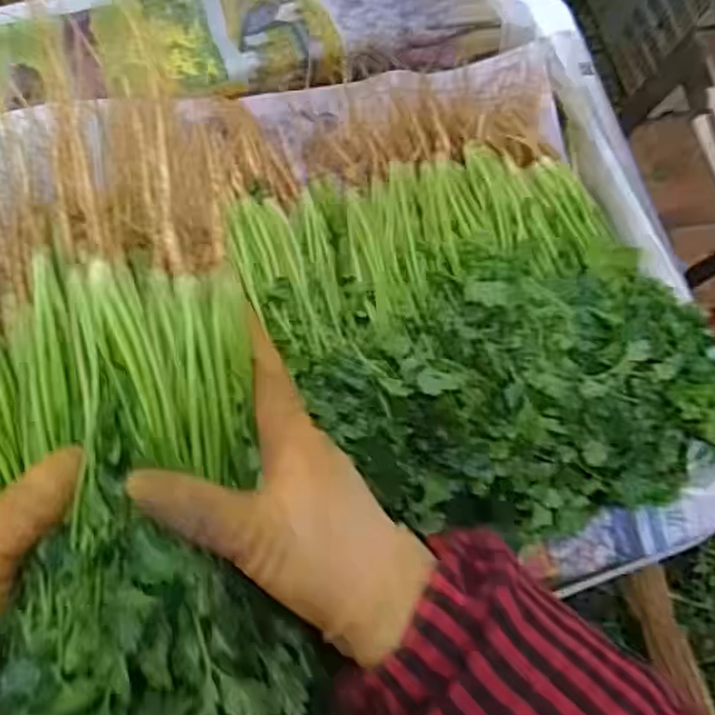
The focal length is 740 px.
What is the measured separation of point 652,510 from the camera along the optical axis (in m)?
0.546

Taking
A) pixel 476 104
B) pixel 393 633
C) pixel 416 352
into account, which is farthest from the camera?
pixel 476 104

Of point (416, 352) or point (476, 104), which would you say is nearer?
point (416, 352)

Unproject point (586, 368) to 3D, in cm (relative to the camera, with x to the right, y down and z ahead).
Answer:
(14.7, 0.7, 51.9)

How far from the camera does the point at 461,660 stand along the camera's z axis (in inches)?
11.27

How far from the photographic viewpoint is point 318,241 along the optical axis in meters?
0.536

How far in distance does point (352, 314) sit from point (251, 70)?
224 mm

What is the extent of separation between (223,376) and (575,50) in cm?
47.5

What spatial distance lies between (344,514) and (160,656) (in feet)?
0.307

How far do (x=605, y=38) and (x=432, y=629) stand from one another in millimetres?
1661

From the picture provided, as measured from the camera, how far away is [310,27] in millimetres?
598

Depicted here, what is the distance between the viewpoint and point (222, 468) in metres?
0.322

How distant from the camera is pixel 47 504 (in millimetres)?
293

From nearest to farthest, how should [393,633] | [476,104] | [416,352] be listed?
[393,633]
[416,352]
[476,104]

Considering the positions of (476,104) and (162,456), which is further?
(476,104)

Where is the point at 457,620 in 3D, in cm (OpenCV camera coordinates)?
(3.5, 10.0, 29.2)

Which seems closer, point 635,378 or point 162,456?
point 162,456

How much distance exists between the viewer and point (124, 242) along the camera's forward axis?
332 mm

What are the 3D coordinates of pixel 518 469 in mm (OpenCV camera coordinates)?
(99, 72, 496)

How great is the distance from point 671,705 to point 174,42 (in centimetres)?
54.9

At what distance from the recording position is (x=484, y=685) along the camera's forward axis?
285 mm

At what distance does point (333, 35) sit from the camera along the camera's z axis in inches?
23.36

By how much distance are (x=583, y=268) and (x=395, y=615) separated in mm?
356
